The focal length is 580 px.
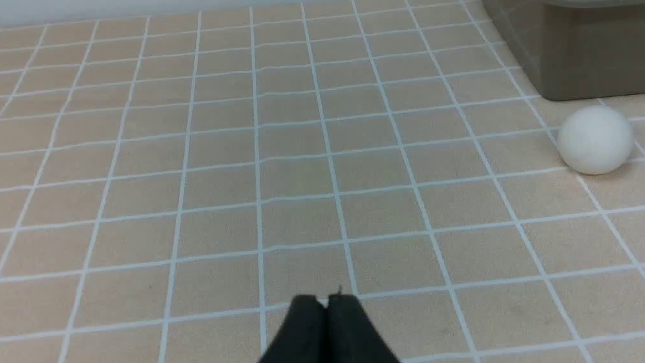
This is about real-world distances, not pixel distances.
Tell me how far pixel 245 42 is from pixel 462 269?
29.7 centimetres

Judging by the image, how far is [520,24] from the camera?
408 mm

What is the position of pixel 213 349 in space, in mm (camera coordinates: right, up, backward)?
(-51, -79, -272)

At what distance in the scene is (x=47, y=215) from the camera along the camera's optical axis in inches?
13.66

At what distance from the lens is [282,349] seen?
0.298 feet

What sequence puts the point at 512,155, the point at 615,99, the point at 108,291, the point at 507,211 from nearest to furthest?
the point at 108,291
the point at 507,211
the point at 512,155
the point at 615,99

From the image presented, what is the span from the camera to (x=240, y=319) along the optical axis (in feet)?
0.932

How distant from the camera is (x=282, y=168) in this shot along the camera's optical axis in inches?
14.60

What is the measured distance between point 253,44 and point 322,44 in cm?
5.9

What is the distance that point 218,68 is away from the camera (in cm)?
47.0

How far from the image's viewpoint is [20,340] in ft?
0.920

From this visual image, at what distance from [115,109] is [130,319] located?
0.198 m

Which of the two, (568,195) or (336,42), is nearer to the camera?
(568,195)

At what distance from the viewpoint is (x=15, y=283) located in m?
0.308

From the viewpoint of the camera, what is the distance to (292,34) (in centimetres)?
51.0

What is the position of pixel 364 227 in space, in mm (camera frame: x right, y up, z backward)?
(24, -26, -327)

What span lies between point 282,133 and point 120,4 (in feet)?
0.875

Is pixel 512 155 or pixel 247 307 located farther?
pixel 512 155

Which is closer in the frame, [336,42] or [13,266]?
[13,266]

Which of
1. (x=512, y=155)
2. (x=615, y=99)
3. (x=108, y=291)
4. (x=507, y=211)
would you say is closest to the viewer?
(x=108, y=291)

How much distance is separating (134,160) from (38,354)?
14.7cm

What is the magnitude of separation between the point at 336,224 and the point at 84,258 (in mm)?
142

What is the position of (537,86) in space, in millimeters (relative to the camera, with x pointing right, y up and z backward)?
(151, 67, -413)
